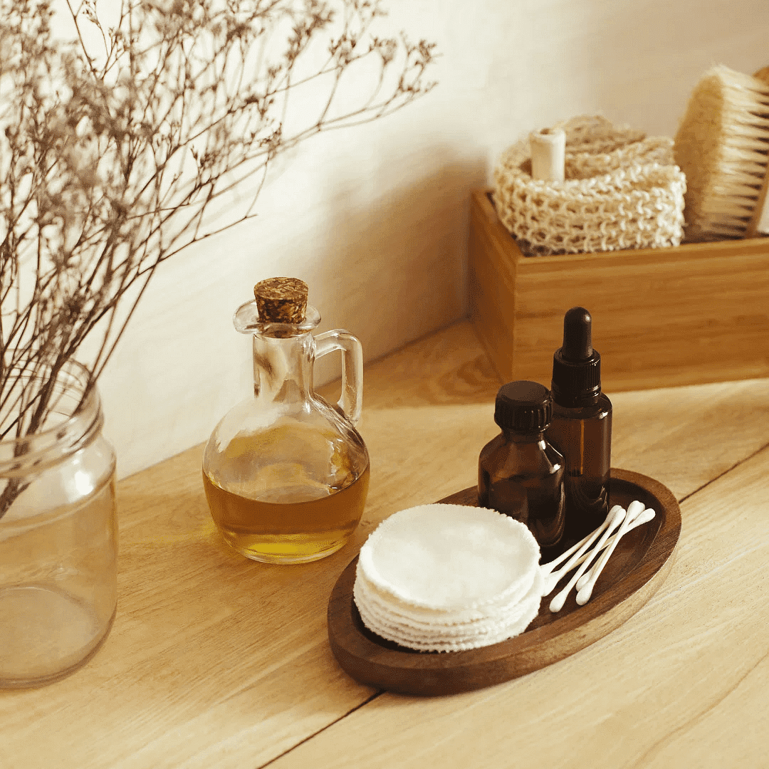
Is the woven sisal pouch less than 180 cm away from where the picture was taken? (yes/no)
Yes.

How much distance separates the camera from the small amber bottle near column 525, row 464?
74.4 cm.

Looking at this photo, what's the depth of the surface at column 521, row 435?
73.3 cm.

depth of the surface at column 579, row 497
77.2 cm.

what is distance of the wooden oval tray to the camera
70.0 cm.

